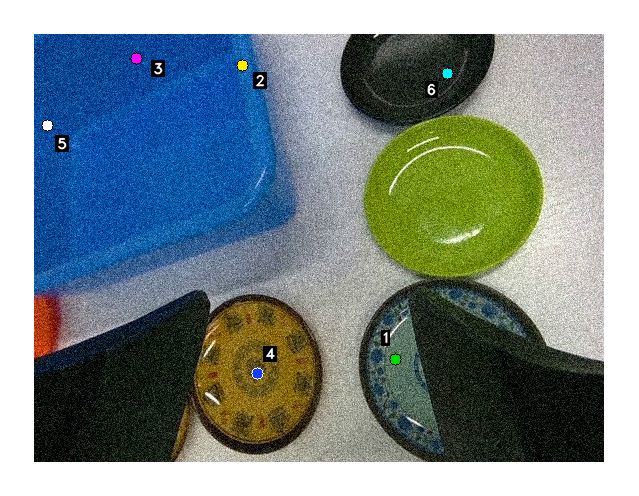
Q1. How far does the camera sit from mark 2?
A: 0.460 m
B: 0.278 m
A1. B: 0.278 m

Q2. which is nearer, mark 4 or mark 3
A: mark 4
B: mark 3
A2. A: mark 4

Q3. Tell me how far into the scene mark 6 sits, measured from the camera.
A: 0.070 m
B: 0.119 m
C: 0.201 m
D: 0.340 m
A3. D: 0.340 m

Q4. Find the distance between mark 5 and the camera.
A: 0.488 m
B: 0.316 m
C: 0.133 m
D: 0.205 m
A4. A: 0.488 m

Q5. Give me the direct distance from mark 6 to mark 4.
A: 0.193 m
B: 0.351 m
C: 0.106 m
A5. B: 0.351 m

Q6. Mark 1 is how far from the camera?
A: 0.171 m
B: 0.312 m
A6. B: 0.312 m

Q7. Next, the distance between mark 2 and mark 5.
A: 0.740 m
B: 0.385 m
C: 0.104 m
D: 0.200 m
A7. B: 0.385 m

